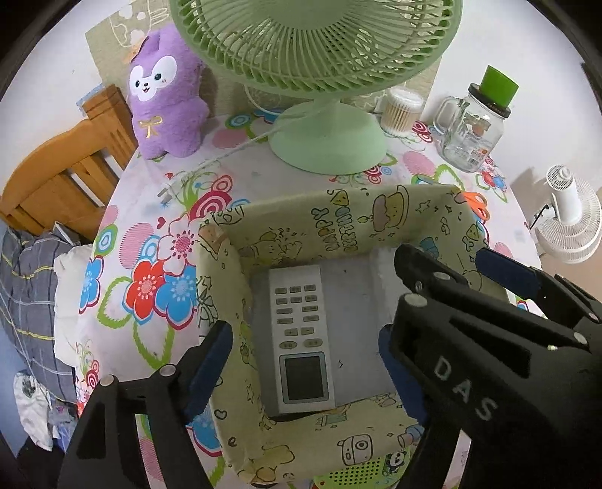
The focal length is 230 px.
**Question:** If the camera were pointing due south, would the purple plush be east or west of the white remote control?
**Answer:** East

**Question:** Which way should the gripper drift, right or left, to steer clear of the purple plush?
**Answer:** Right

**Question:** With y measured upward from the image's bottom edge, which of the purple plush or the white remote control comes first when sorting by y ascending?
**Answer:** The white remote control

